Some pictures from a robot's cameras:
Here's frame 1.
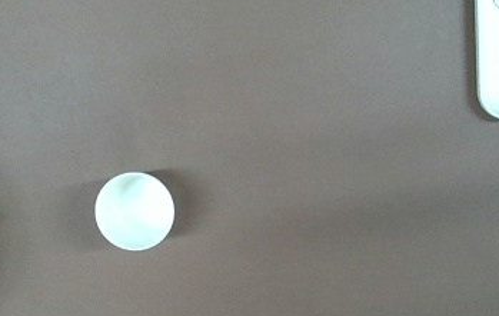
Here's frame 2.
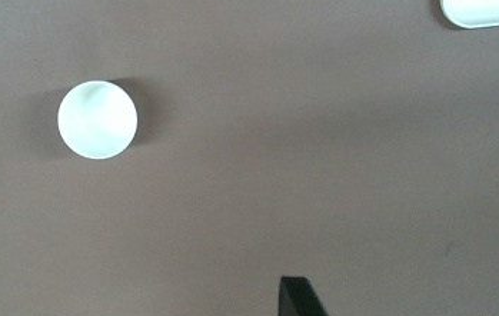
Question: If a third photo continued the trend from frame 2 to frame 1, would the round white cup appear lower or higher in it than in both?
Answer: lower

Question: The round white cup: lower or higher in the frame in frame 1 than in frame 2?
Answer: lower

